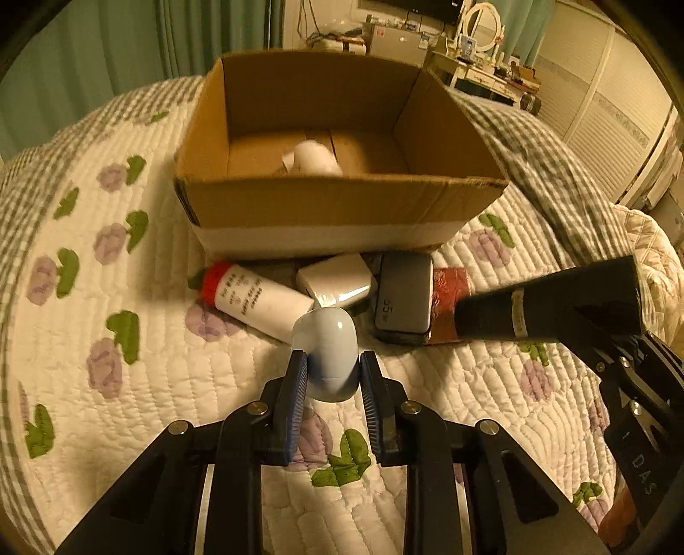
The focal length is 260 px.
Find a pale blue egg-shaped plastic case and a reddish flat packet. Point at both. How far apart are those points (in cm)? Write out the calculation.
Pale blue egg-shaped plastic case: pixel (328, 354), depth ~ 11.5 cm
Reddish flat packet: pixel (449, 286), depth ~ 21.6 cm
Offset in the image plane ~ 11.0 cm
Depth offset = 21.6 - 11.5 = 10.1 cm
Straight-line distance = sqrt(offset in the image plane**2 + depth offset**2) = sqrt(11.0**2 + 10.1**2) = 14.9 cm
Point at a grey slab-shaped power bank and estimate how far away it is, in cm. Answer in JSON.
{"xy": [402, 299], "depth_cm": 18.3}
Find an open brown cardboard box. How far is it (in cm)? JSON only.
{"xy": [342, 201], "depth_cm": 13.8}
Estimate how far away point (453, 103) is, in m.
0.18
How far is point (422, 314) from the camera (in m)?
0.18
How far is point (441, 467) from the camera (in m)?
0.05
